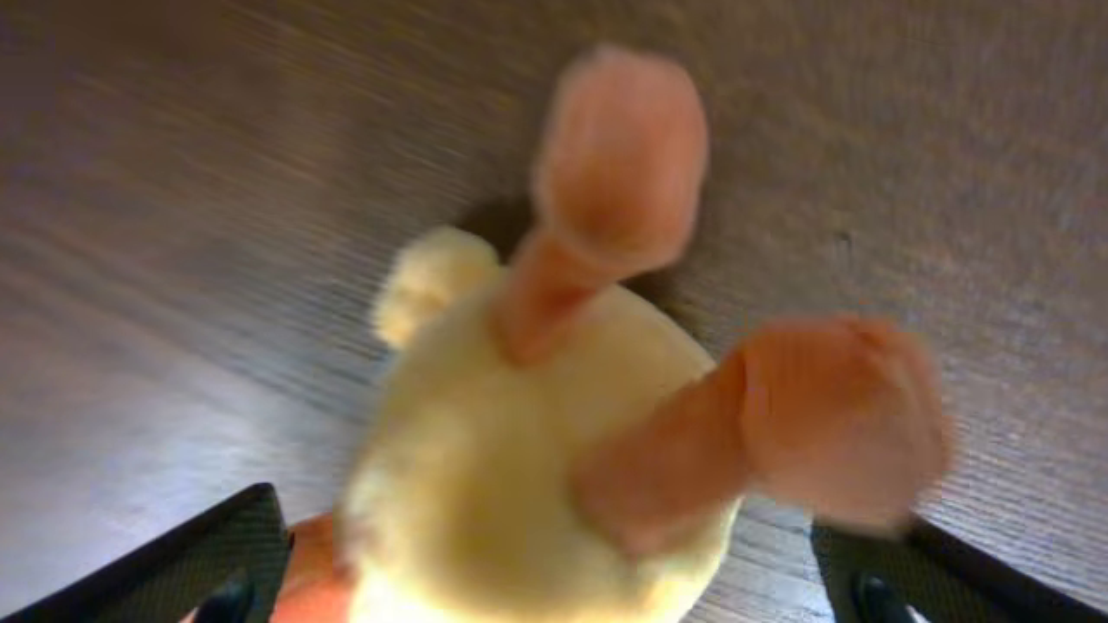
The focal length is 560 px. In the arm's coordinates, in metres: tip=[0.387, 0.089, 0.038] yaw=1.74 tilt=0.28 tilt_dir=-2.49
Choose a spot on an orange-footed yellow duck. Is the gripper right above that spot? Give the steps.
Orange-footed yellow duck: pixel (502, 468)
Going straight down, the gripper lands at: (550, 511)
Offset right in the picture ≈ -0.006 m
Offset up in the picture ≈ 0.011 m
Picture right, in the arm's axes = (cos(yaw), sin(yaw)) = (cos(1.74), sin(1.74)) = (-0.168, 0.986)
Picture up, in the arm's axes = (-sin(yaw), cos(yaw)) = (-0.986, -0.168)
Move = offset right × picture right + offset up × picture up = -0.006 × (-0.168, 0.986) + 0.011 × (-0.986, -0.168) = (-0.010, -0.008) m
Goal = tip + move = (0.387, 0.089) + (-0.010, -0.008) = (0.377, 0.081) m
Distance to move = √((-0.010)² + (-0.008)²) = 0.013 m
Lined up (within 0.02 m)? 0.013 < 0.02, so yes
